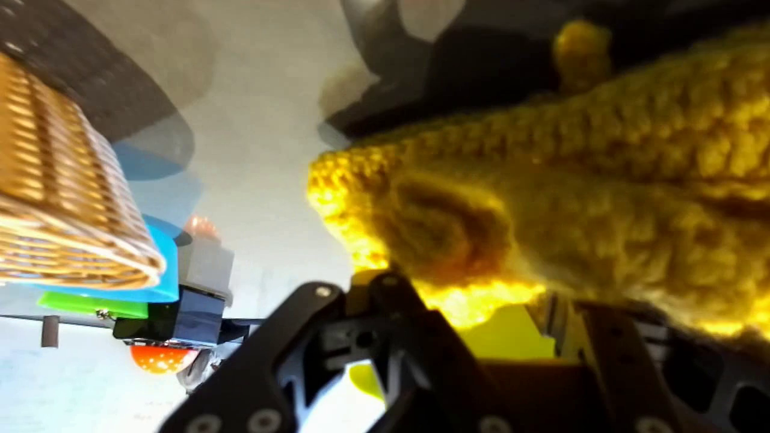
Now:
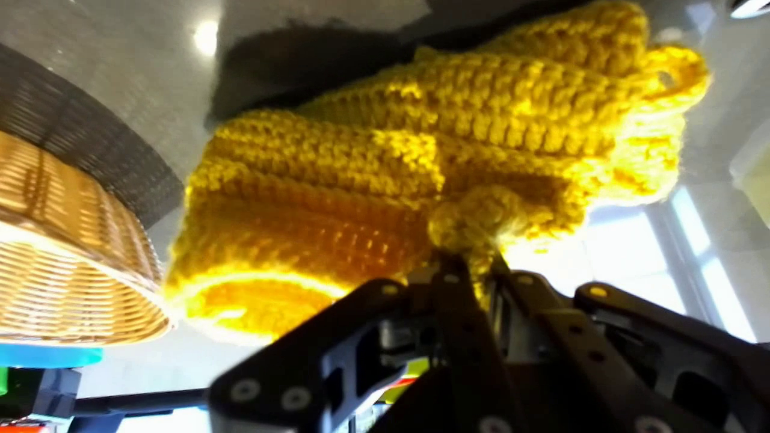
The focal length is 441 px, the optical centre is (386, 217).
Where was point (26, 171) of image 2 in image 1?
out of view
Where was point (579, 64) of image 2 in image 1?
out of view
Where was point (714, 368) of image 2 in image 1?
on the gripper
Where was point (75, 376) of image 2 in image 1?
[218, 300]
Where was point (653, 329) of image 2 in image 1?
on the gripper
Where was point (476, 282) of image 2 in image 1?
moved
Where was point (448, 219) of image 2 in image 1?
moved
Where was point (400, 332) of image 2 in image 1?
on the gripper
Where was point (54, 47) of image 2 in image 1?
out of view
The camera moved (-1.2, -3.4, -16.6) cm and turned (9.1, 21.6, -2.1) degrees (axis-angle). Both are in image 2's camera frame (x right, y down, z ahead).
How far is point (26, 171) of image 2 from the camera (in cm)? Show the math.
Match in image 1: out of view, so can't triangulate
Depth ≈ 18.7 cm
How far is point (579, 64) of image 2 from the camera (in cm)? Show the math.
Match in image 1: out of view, so can't triangulate
Depth ≈ 14.5 cm
